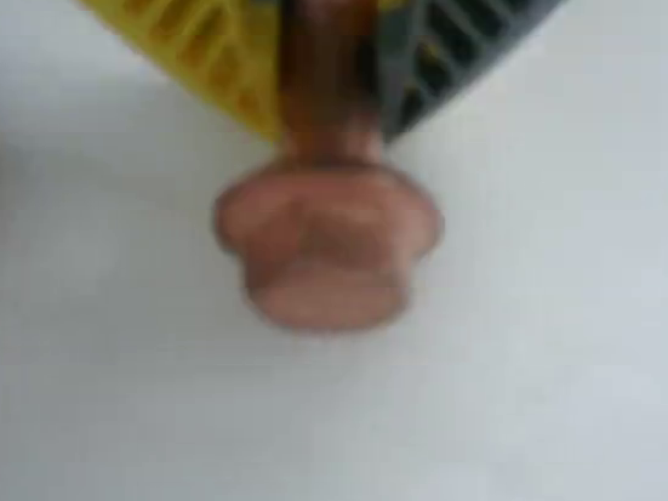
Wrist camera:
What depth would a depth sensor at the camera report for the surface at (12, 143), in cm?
13.3 cm

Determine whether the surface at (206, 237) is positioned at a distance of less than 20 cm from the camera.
yes

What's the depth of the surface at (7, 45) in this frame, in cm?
12.5 cm

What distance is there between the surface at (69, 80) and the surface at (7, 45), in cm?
1.5 cm

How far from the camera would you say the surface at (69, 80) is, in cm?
12.7 cm

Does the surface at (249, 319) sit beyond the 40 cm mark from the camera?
no

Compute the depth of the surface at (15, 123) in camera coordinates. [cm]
13.1 cm

